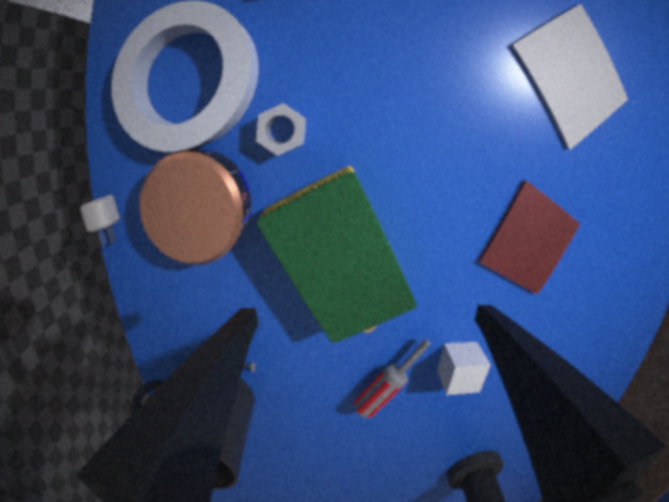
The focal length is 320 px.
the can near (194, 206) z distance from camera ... 21.0 cm
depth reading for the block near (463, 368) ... 26.3 cm
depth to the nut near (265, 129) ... 20.9 cm
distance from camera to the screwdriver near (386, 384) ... 28.3 cm
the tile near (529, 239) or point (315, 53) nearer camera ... point (315, 53)
